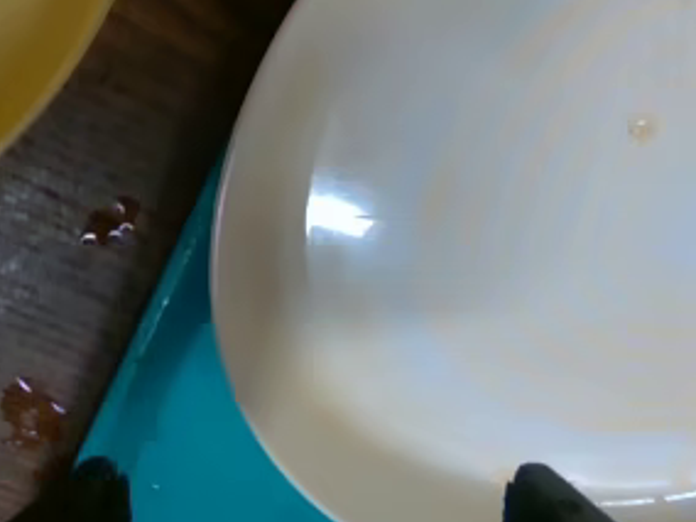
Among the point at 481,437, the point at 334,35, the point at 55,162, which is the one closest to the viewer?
the point at 334,35

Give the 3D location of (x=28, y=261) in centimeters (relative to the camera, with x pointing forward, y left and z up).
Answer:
(15.6, 6.4, 0.0)

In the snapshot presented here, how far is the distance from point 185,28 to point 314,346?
6.3cm

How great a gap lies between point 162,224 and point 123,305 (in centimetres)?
2.1

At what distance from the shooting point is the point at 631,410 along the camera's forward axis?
0.18 metres

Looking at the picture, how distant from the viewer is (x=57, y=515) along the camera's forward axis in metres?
0.08

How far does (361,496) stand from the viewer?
167mm

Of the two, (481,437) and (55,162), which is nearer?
(55,162)

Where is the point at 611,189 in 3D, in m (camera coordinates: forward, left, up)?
(0.149, -0.049, 0.013)

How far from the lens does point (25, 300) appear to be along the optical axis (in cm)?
16.0

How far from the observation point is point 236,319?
0.462 feet

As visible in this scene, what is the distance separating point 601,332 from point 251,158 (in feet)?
0.27

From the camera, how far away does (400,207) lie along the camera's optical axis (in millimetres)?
143

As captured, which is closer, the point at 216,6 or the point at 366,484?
the point at 216,6

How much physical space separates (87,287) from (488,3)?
0.10 m

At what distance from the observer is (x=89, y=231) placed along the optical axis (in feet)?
0.51

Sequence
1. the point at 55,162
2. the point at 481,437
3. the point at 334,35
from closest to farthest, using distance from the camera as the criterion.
the point at 334,35
the point at 55,162
the point at 481,437

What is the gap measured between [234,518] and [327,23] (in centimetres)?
12.6

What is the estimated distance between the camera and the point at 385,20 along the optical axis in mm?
121

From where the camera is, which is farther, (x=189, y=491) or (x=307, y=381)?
(x=189, y=491)

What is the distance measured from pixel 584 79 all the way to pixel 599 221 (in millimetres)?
29

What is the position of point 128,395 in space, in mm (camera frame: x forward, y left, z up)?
(172, 48, -29)

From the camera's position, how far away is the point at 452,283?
15.3 cm
